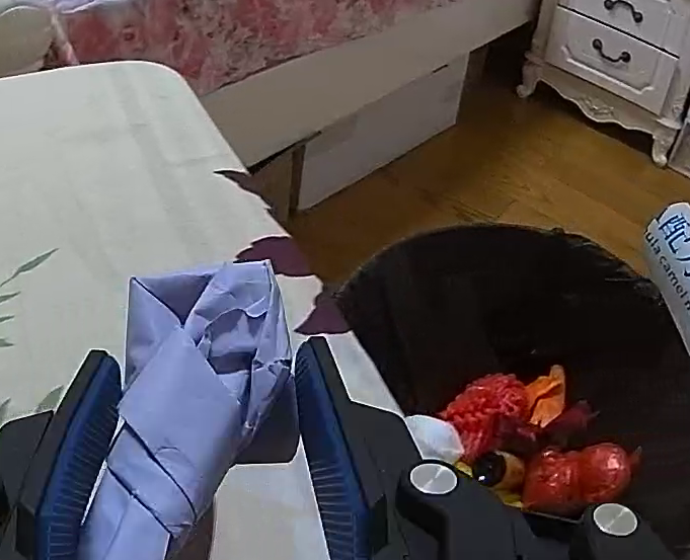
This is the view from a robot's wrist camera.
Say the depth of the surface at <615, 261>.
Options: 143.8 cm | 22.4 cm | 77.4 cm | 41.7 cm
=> 41.7 cm
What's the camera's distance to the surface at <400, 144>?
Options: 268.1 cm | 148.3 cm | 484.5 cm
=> 148.3 cm
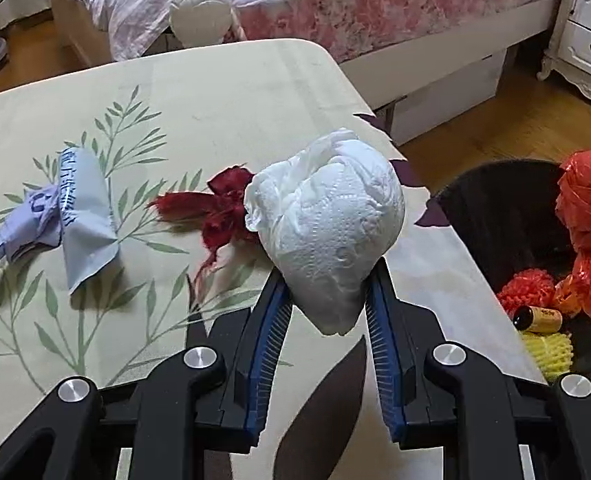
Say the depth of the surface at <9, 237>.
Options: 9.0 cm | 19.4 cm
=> 19.4 cm
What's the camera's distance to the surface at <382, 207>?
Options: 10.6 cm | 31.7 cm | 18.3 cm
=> 10.6 cm
